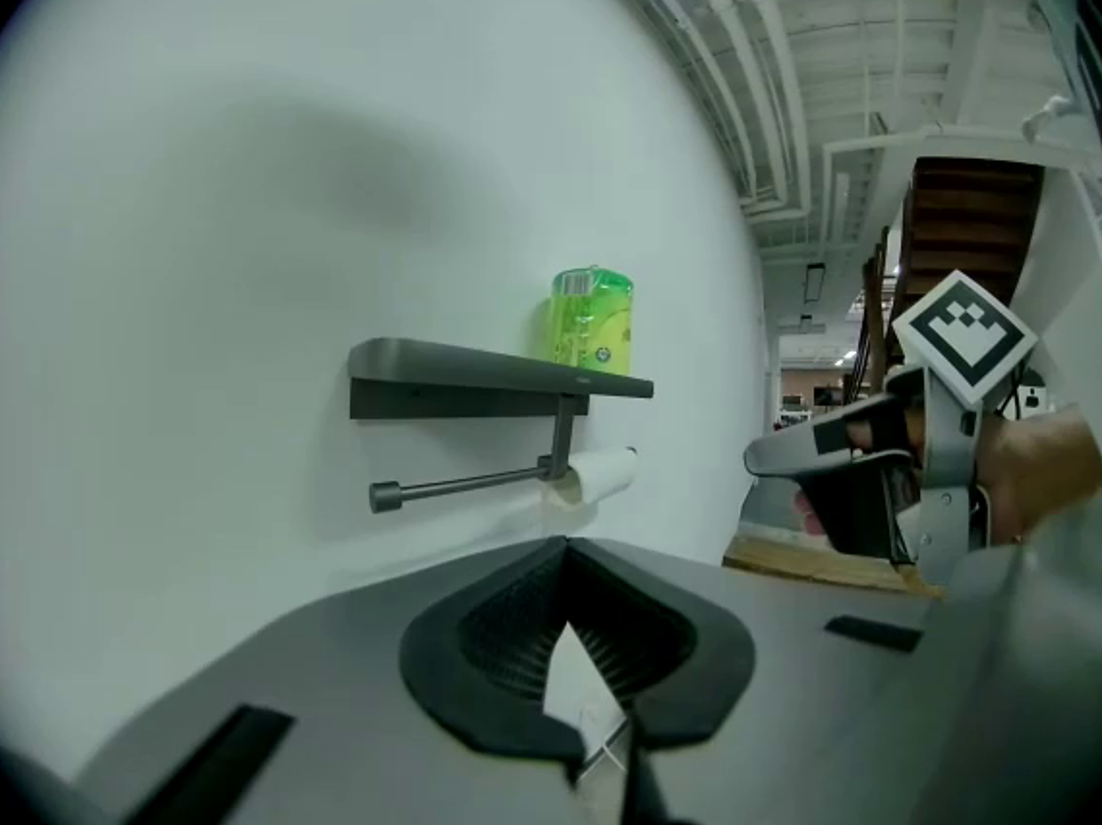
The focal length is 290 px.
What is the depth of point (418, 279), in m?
0.209
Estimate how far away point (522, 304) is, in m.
0.293
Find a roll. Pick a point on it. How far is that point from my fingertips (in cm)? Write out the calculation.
Where the fingertips would meet: at (586, 536), depth ≈ 11.0 cm
Roll: at (594, 476), depth ≈ 24.3 cm
Ahead = object depth − fingertip depth = 24.3 − 11.0 = 13.3 cm
Right of the fingertips ≈ 1.6 cm
Down from the fingertips ≈ 0.9 cm
Total distance = √(ahead² + right² + down²) = √(13.3² + 1.6² + 0.9²) = 13.4 cm
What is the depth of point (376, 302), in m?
0.186
